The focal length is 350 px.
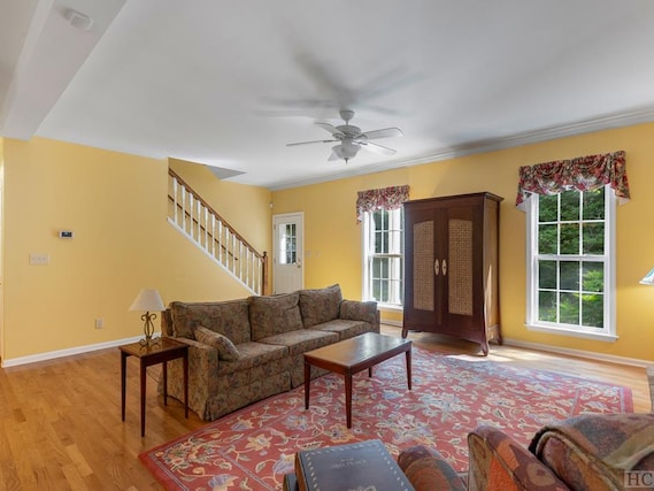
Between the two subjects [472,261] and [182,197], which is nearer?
[472,261]

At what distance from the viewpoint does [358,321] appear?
4237 mm

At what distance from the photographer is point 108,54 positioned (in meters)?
2.52

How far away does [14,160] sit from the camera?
403 centimetres

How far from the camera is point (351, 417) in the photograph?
8.43 ft

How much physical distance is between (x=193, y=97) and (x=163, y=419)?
274 centimetres

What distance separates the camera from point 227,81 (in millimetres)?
2934

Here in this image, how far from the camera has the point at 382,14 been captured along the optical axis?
211cm

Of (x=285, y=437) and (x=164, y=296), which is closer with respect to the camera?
(x=285, y=437)

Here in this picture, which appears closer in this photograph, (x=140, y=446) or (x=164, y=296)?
(x=140, y=446)

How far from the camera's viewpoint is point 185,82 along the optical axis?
116 inches

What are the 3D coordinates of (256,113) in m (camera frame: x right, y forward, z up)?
(-0.71, 3.59, 1.35)

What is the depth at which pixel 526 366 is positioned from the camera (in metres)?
3.78

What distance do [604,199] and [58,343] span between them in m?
6.65

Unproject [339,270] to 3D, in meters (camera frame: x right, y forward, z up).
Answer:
(0.24, 6.41, -0.46)

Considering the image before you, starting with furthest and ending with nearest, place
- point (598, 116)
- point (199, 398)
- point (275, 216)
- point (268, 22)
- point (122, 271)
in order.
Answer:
1. point (275, 216)
2. point (122, 271)
3. point (598, 116)
4. point (199, 398)
5. point (268, 22)

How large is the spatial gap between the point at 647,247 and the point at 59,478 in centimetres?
532

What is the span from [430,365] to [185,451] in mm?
2609

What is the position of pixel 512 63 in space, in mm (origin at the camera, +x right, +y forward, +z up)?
(1411, 2648, 1382)

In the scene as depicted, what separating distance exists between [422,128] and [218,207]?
174 inches

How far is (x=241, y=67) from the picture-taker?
271 cm

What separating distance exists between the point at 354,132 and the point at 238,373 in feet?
8.03

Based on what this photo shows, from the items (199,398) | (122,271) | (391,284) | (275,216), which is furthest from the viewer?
(275,216)
